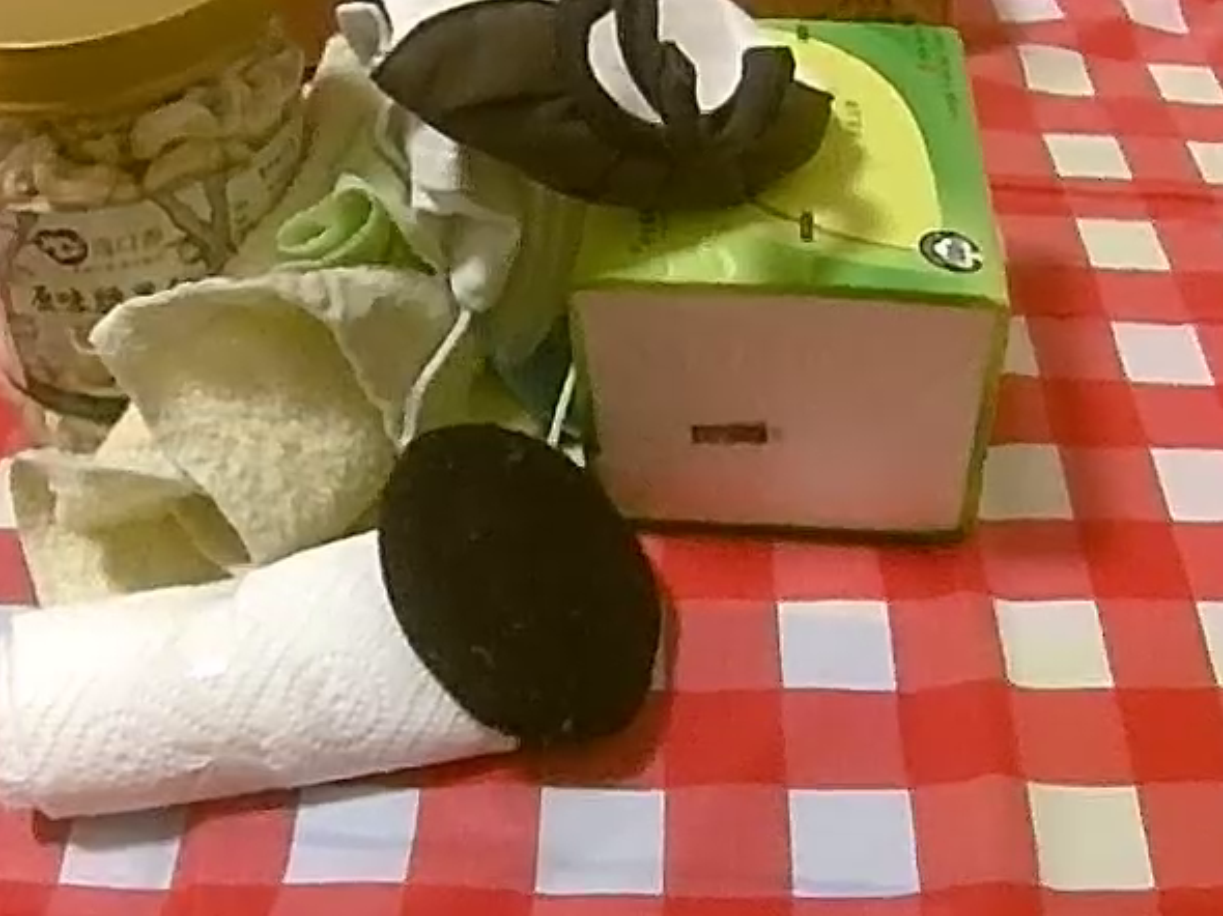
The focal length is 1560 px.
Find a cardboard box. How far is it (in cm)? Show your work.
Location: (790, 357)
Edges: (577, 280), (1004, 280)
Span in pixels = 1004 - 577 = 427 px
Physical span ≈ 9.4 cm
Depth = focal length · physical span / span in pixels = 1560 · 9.4 / 427 = 34.3 cm
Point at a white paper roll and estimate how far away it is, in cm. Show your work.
Location: (282, 676)
Edges: (217, 587), (258, 793)
Span in pixels = √((258 - 217)² + (793 - 587)²) = 210 px
Physical span ≈ 4.7 cm
Depth = focal length · physical span / span in pixels = 1560 · 4.7 / 210 = 34.9 cm
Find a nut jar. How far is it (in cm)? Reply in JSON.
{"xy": [110, 59], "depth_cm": 33.5}
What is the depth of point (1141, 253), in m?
0.453
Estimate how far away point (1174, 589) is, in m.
0.362
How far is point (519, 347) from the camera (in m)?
0.387
